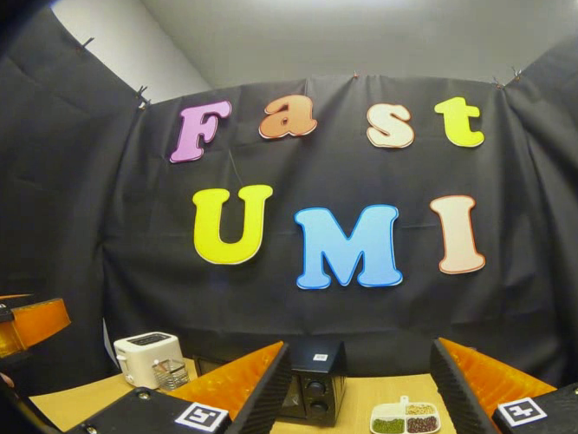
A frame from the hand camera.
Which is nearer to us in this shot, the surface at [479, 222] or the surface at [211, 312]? surface at [479, 222]
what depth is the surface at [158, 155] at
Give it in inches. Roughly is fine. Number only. 45
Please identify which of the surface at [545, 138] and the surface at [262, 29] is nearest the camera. surface at [545, 138]
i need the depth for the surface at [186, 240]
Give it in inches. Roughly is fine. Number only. 40
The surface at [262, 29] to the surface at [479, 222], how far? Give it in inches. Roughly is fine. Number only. 87
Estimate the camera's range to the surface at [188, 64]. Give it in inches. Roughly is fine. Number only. 85
